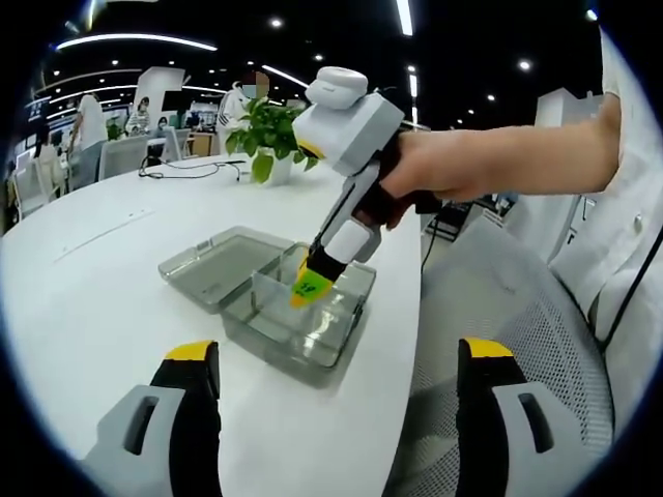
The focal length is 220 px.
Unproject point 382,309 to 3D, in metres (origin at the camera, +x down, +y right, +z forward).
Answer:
(0.085, 0.064, 0.287)

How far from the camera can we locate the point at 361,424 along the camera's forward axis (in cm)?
14.2

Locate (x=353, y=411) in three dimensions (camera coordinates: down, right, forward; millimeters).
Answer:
(145, 16, 153)

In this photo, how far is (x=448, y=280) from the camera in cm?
31.9

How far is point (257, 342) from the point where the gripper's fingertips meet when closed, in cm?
9.8

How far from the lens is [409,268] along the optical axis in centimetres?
40.4

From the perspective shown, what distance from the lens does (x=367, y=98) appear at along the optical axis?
0.130 m

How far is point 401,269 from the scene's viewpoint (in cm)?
39.4

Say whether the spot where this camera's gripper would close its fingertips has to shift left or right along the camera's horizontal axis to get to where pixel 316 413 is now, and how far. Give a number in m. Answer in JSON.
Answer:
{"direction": "left", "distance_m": 0.020}

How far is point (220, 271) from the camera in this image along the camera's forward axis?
0.241 meters

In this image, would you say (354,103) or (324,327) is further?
(324,327)

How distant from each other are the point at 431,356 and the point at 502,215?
2770mm

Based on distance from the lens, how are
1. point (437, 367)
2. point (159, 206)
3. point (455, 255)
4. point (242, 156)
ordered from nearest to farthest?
point (437, 367), point (455, 255), point (159, 206), point (242, 156)

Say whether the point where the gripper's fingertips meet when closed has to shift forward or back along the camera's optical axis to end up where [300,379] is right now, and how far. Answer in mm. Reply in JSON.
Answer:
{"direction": "forward", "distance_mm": 58}

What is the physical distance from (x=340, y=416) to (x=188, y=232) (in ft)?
1.250

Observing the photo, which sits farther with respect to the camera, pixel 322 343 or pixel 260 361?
pixel 322 343

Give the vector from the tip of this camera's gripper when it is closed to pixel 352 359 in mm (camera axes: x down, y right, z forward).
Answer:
(59, 14, 90)

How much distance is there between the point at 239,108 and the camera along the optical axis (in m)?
1.161

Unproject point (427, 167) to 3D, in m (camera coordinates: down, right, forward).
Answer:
(-0.054, 0.061, 0.131)

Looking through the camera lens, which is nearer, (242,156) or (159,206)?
(159,206)

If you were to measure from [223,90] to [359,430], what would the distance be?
238.43 inches

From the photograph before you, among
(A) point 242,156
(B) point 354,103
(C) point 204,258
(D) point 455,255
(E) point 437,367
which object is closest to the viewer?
(B) point 354,103

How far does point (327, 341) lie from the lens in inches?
8.68

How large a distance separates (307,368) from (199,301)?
12.6 cm

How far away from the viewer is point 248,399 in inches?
5.56

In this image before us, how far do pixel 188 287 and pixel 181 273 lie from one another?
0.032 meters

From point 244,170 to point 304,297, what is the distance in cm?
82.0
